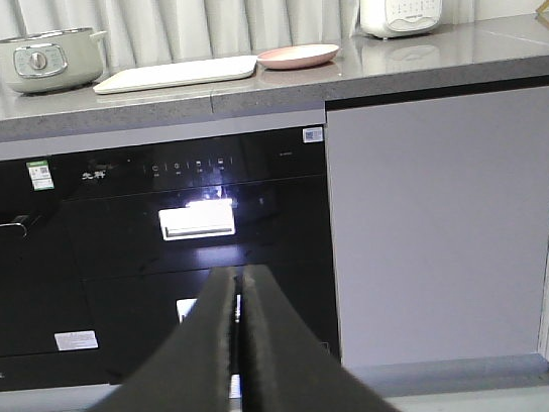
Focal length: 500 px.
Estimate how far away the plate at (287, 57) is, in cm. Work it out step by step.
Actual span ≈ 19.1 cm
Edge pixels: (257, 61), (336, 52)
Span in pixels = √((336 − 257)² + (61 − 52)²) = 80 px
Distance = focal length × actual span ÷ span in pixels = 500 × 19.1 ÷ 80 = 119.4 cm
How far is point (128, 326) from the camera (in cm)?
122.4
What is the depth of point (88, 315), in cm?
121.5
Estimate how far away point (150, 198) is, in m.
1.107
